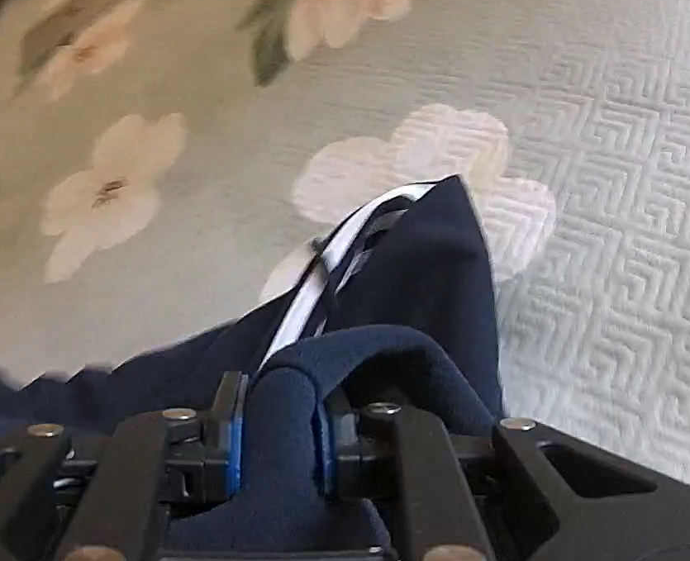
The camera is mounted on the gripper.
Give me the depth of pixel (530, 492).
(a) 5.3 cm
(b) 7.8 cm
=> b
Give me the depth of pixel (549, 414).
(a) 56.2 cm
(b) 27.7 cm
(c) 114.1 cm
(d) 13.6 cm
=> b
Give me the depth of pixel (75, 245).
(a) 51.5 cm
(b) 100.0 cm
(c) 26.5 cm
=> a
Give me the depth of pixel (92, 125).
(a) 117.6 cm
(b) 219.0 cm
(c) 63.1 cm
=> c
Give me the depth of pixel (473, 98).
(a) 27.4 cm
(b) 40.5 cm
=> b
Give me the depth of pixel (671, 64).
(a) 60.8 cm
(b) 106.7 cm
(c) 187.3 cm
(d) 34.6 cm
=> d
